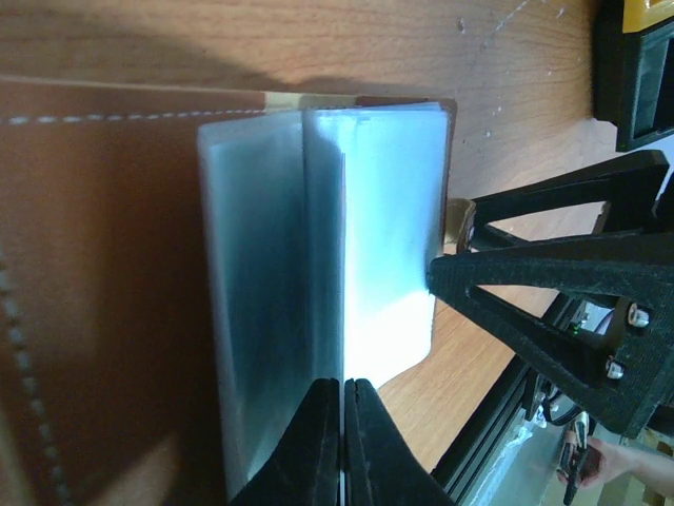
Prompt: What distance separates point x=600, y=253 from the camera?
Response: Depth: 11.5 cm.

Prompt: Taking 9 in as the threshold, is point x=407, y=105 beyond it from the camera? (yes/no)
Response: no

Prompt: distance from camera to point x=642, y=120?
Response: 32.0 cm or so.

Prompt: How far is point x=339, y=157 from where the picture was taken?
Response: Depth: 10.6 cm.

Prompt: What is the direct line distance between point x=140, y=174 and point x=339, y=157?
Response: 4.8 cm

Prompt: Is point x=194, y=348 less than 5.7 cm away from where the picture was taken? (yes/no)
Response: no

